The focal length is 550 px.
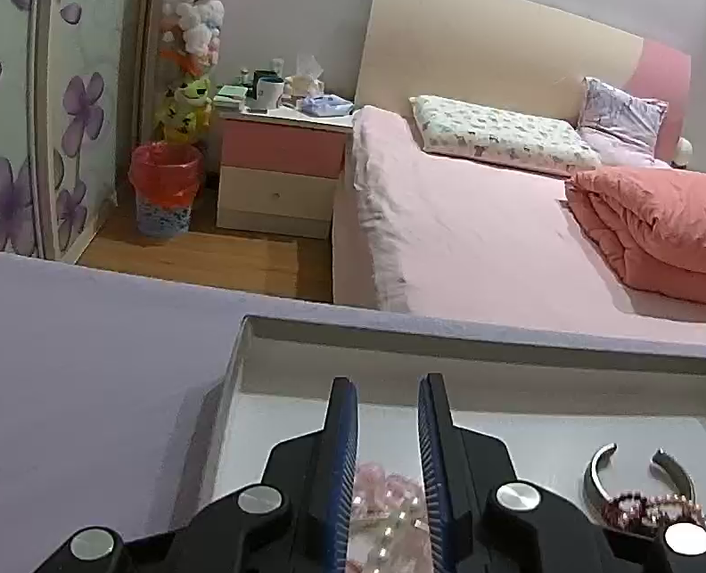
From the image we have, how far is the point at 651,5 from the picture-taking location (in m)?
1.894

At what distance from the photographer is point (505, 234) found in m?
1.296

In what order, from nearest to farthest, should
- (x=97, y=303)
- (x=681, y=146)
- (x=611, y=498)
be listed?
(x=611, y=498) < (x=97, y=303) < (x=681, y=146)

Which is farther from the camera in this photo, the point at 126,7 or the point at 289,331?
the point at 126,7

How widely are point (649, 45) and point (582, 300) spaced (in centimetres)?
156.0

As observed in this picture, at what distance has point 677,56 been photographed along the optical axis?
195.3cm

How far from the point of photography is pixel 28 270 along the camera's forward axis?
13.49 inches

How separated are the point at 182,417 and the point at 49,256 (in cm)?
144.6

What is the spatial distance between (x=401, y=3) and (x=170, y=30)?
863 mm

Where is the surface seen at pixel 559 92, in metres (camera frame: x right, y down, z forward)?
(0.834, -0.786, 2.025)

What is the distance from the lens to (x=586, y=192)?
1466mm

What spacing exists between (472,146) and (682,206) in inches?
29.98

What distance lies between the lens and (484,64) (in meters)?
1.975

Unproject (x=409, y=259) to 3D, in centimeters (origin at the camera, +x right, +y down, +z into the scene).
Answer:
(11.5, -5.4, 111.6)

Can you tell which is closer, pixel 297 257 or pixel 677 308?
pixel 677 308

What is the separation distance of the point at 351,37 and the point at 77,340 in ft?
6.397

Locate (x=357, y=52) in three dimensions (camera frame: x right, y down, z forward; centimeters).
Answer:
(0.8, -90.6, 199.8)

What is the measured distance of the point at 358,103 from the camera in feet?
6.638

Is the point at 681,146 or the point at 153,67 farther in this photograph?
the point at 681,146

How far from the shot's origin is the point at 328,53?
1.998 metres

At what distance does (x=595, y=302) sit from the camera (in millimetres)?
1084

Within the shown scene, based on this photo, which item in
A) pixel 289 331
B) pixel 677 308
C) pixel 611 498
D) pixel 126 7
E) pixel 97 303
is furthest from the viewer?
pixel 126 7

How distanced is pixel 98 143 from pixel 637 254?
66.88 inches
